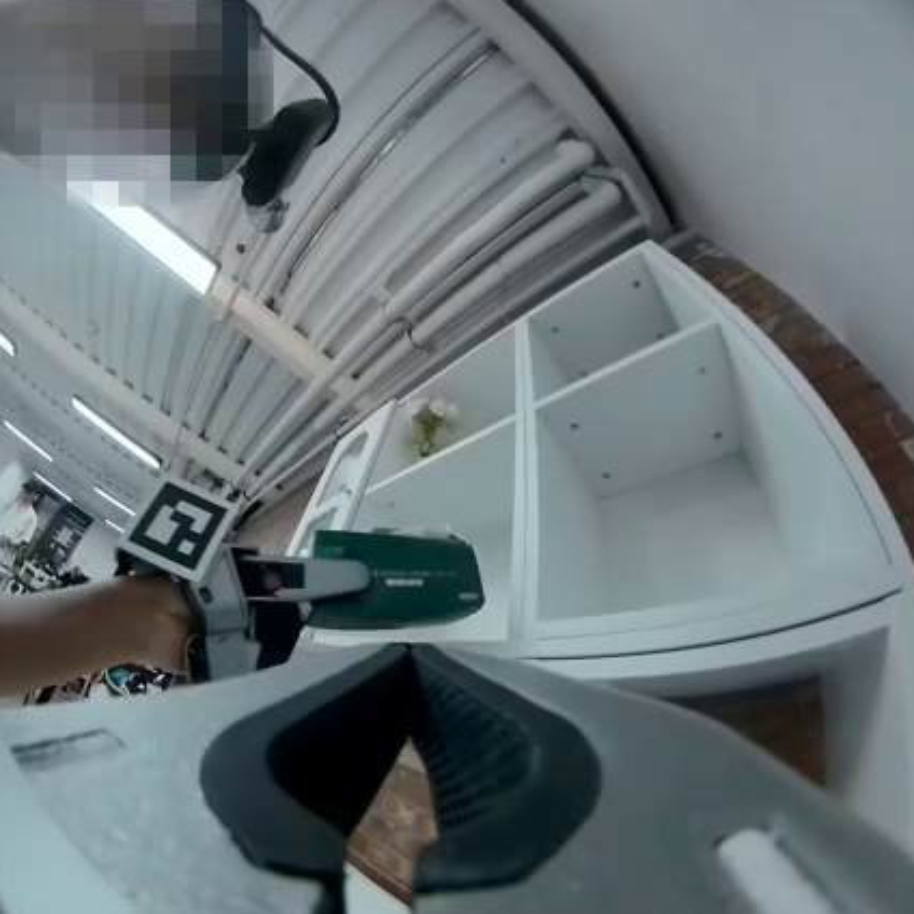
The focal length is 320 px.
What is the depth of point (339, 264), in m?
1.598
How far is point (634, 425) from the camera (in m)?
0.418
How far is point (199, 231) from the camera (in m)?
1.481
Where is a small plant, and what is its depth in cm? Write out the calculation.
Position in the image: (434, 419)
Opposite edges: (415, 451), (441, 399)
Span in pixels = √((441 - 415)² + (451 - 399)²) = 58 px
True span ≈ 14.9 cm
Distance = focal length · true span / span in pixels = 320 · 14.9 / 58 = 82.2 cm
